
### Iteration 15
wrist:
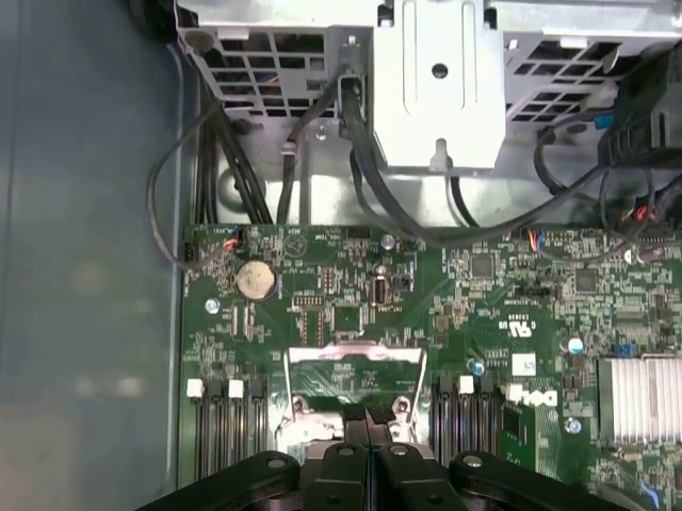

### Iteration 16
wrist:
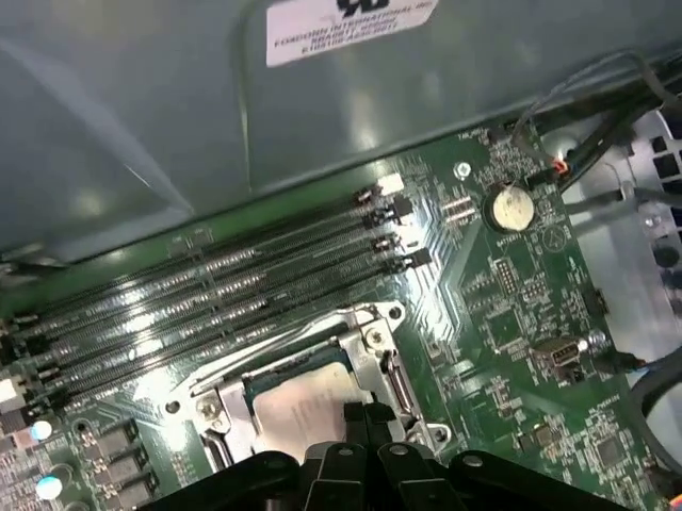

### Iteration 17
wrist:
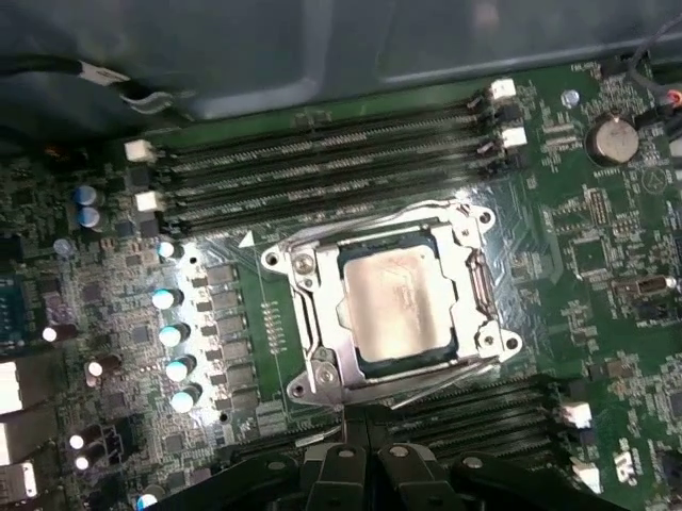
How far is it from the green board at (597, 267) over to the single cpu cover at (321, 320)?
13 centimetres
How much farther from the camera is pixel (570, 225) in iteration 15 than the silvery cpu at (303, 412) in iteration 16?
8 centimetres
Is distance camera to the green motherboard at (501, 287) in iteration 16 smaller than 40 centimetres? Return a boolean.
True
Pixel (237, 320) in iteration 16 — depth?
16 centimetres
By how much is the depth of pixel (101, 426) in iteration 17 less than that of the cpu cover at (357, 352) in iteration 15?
6 centimetres
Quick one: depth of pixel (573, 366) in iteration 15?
22 centimetres
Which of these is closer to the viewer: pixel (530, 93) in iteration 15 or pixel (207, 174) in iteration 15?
Pixel (530, 93) in iteration 15
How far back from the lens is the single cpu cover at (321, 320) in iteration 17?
17 centimetres
